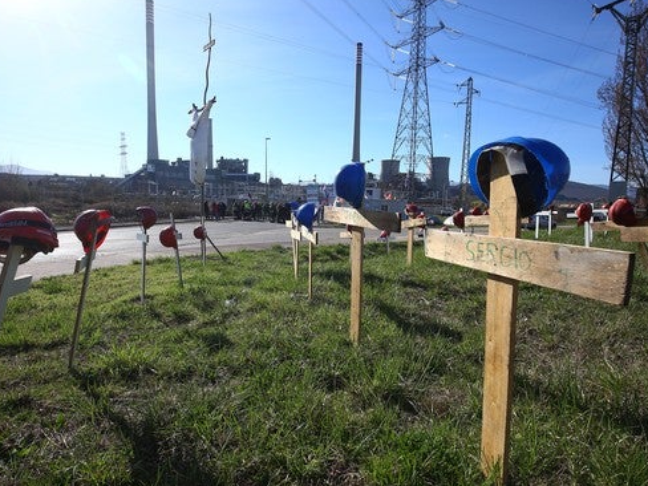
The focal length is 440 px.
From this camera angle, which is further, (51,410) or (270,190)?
(270,190)

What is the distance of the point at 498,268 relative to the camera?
2.05 meters

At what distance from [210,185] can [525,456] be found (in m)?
69.8

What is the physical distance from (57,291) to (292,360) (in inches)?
213

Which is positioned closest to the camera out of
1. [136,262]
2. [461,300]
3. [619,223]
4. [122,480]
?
[122,480]

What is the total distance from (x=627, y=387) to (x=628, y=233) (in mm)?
2765

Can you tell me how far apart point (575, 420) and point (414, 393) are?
987 millimetres

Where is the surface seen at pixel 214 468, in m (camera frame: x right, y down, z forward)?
(-0.58, 1.19, 2.31)

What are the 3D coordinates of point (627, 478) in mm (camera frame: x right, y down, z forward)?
(1407, 1093, 2050)

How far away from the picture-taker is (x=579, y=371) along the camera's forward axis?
11.0ft

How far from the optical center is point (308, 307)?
5.52m

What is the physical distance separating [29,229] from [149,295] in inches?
151

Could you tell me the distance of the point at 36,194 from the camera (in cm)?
3279

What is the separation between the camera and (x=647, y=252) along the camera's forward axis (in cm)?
669

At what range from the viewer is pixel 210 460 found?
7.82 ft

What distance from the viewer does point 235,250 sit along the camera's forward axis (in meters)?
14.1

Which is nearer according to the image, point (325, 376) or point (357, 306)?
point (325, 376)

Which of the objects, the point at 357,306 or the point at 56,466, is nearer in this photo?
the point at 56,466

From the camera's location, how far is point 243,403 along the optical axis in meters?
2.98

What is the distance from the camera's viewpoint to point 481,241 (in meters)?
2.17

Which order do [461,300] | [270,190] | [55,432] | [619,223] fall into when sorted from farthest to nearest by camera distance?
[270,190]
[461,300]
[619,223]
[55,432]

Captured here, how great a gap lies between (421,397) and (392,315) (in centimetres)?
205

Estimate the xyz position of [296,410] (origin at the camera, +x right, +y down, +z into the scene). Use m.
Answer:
(-0.17, 1.07, 2.79)
